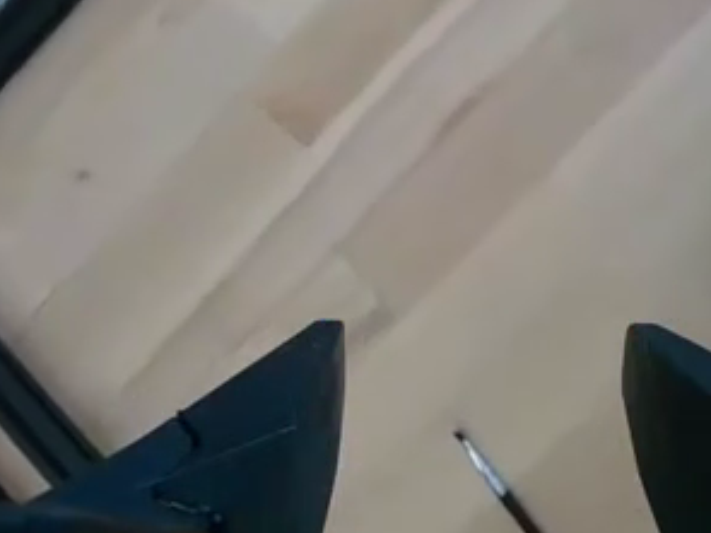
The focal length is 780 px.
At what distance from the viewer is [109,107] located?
0.416m

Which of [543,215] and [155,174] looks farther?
[155,174]

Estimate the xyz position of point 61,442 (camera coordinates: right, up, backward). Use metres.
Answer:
(-0.149, -0.089, -0.415)

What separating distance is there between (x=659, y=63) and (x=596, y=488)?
0.666 ft

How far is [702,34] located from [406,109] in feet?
0.475

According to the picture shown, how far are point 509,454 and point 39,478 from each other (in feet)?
0.801

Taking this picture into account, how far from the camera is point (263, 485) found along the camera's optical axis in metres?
0.070

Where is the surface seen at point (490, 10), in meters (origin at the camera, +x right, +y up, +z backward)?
(0.066, 0.125, -0.371)

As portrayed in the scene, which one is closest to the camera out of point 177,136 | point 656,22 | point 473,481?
point 656,22

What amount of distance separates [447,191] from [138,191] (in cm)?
16.1

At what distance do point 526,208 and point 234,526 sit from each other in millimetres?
324

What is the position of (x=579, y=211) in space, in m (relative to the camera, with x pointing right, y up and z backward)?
(0.107, 0.027, -0.365)

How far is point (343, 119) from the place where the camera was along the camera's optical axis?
389 millimetres

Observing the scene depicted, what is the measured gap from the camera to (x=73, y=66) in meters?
0.419

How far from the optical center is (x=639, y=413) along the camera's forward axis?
0.317 ft

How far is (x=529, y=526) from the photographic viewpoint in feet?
1.228

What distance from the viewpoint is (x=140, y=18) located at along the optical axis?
1.346ft

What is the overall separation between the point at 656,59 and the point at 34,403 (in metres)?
0.357

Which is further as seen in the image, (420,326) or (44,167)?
(44,167)

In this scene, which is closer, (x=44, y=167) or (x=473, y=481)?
(x=473, y=481)

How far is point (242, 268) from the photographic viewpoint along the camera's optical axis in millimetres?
403

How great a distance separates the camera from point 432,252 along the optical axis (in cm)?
38.1

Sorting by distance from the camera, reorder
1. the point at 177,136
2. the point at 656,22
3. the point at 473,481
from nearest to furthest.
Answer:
the point at 656,22
the point at 473,481
the point at 177,136
